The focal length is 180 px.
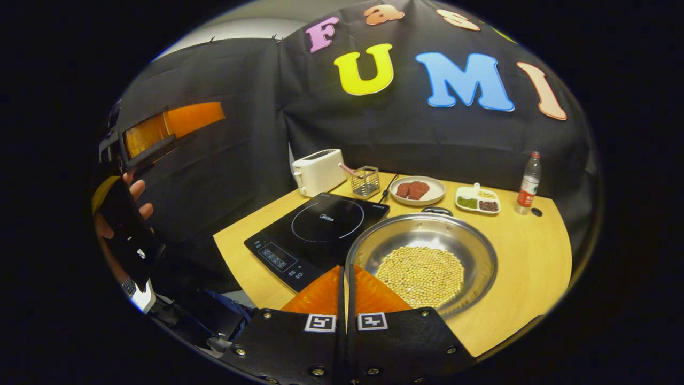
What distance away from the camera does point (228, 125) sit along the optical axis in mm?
939

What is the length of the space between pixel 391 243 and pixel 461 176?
49.1 centimetres

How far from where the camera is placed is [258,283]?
31.4cm

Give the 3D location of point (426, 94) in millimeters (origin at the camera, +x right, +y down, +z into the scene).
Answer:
(328, -459, 509)

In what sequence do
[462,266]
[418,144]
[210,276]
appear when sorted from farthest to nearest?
[210,276], [418,144], [462,266]

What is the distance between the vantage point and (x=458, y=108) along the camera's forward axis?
459 millimetres

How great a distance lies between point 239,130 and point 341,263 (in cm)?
121.2

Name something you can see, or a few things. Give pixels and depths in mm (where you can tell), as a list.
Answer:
- bottle (528, 183)
- induction cooktop (315, 229): 421 mm

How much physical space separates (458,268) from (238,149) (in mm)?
1394

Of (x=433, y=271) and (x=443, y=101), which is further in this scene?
(x=443, y=101)

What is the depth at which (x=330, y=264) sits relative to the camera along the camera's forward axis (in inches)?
12.10

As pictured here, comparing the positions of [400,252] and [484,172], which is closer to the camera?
[400,252]

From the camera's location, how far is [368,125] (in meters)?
0.743

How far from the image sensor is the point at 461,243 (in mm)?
278

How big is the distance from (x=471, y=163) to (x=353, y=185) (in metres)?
0.487

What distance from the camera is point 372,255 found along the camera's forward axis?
0.319 meters

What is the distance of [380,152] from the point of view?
0.778 meters

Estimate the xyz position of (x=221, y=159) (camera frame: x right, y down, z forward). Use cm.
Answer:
(-86.7, -29.9, 97.6)
